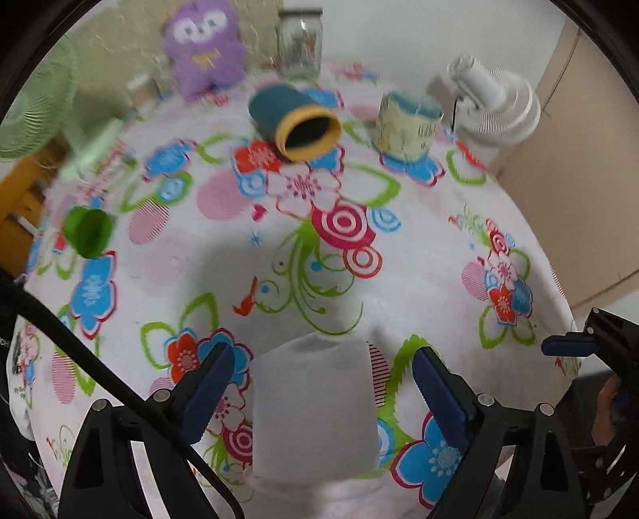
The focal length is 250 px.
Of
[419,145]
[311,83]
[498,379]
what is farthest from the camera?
[311,83]

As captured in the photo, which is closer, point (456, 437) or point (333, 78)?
point (456, 437)

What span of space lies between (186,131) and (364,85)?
301 mm

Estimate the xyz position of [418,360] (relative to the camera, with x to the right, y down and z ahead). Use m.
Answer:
(0.047, 0.040, 0.109)

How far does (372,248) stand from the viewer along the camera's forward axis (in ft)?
0.638

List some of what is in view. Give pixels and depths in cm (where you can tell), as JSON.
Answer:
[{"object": "flowered tablecloth", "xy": [419, 260], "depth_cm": 19.4}, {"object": "white cup", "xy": [316, 403]}]

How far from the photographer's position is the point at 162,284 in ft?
0.575

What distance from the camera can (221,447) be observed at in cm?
13.2

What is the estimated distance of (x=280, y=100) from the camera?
7.74 inches

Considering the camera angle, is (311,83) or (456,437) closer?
(456,437)

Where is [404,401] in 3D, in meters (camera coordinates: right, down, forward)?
(0.058, 0.086, 0.151)

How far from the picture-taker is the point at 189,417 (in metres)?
0.064

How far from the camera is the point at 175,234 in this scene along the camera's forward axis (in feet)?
0.634

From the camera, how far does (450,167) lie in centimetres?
24.7

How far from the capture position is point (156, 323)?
163 millimetres

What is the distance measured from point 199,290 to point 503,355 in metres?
0.261

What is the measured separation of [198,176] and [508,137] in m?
0.694

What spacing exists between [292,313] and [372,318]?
57 mm
